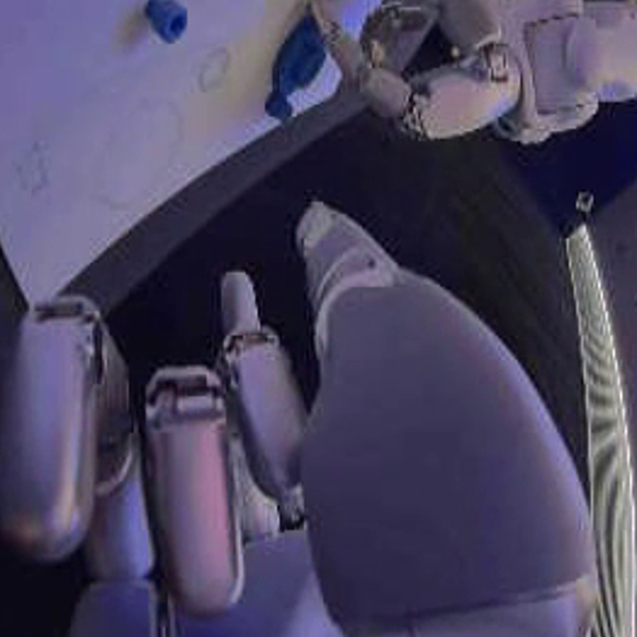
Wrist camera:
### What's the depth to the spot at pixel (96, 273), in cm?
roughly 23.0 cm

### What's farther from the viewpoint: the spot at pixel (198, 217) or the spot at pixel (258, 93)?
the spot at pixel (198, 217)

### What depth would a depth sensor at the camera report for the spot at pixel (147, 280), in cm?
roughly 30.1 cm

### Estimate the real-world distance between the spot at pixel (239, 215) and the spot at pixel (198, 217). Measure in cm.
roughly 5.7 cm

### the depth at the spot at pixel (356, 13), in cm?
roughly 28.1 cm

### Less than 50 cm between the lens and the spot at pixel (239, 215)? Yes or no?
yes

### distance camera the spot at pixel (215, 71)
Measure in cm.
roughly 18.2 cm

### distance the spot at pixel (96, 273) and the spot at pixel (258, 93)
Measure in cm.
roughly 17.8 cm

